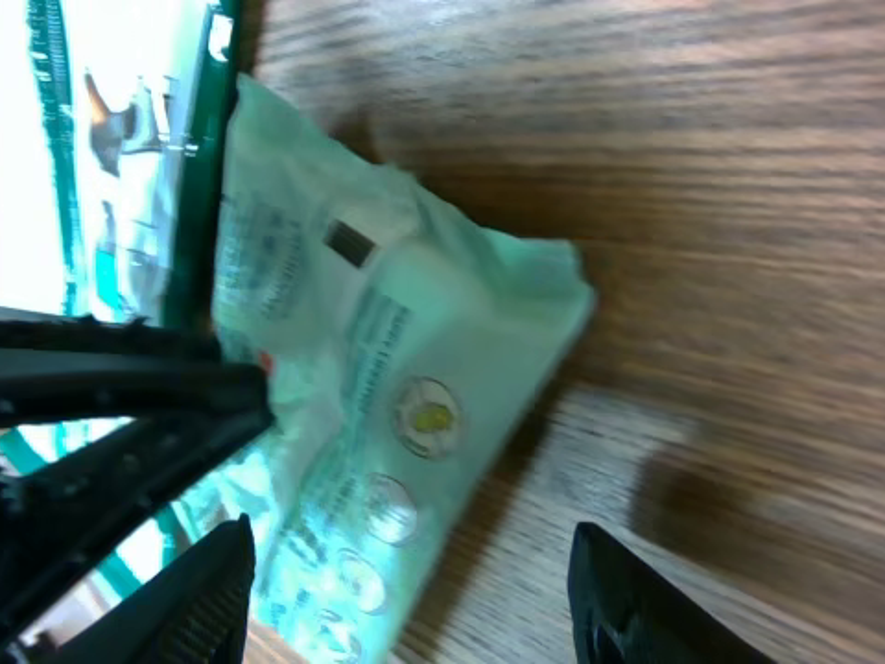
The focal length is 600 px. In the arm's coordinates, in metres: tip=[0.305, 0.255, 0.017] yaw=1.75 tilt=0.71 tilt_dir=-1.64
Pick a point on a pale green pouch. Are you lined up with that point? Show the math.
Pale green pouch: at (410, 314)
Spot straight below the gripper: (448, 522)
Error right in the image ≈ -0.007 m
Error up in the image ≈ 0.037 m
Image right, in the arm's axes = (cos(yaw), sin(yaw)) = (cos(1.75), sin(1.75)) = (-0.178, 0.984)
Image up, in the arm's axes = (-sin(yaw), cos(yaw)) = (-0.984, -0.178)
Move = error right × image right + error up × image up = -0.007 × (-0.178, 0.984) + 0.037 × (-0.984, -0.178) = (-0.035, -0.013) m
New position = tip + move = (0.305, 0.255) + (-0.035, -0.013) = (0.270, 0.242) m
Length of the move = √((-0.035)² + (-0.013)²) = 0.037 m
Lined up (within 0.02 m)? 0.037 ≥ 0.02, so no
